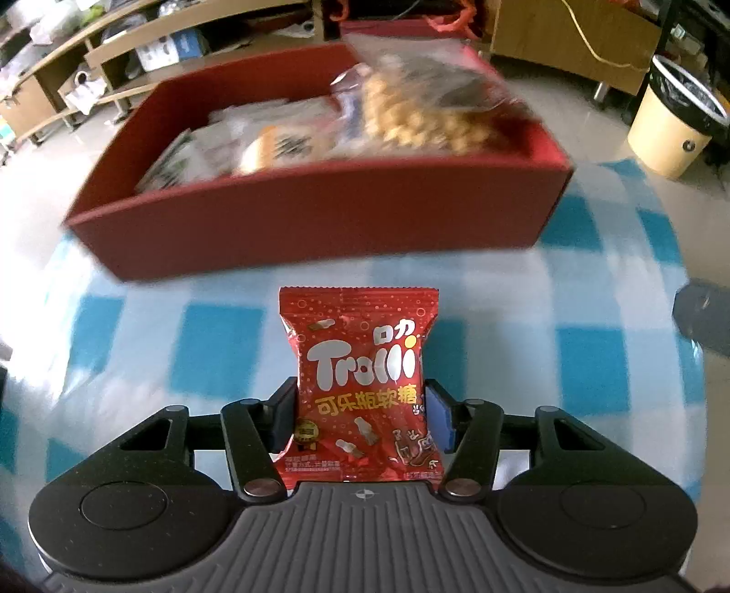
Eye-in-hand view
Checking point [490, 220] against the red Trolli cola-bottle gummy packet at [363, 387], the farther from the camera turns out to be point [490, 220].
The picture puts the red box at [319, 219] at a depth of 163 millimeters.
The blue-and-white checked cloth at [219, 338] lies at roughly 175 millimeters from the camera.
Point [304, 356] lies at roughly 138 millimeters from the camera.
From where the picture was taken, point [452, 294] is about 182 millimeters away.
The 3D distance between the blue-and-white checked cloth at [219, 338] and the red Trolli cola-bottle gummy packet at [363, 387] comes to 89 millimeters.
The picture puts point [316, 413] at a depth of 131 millimeters.
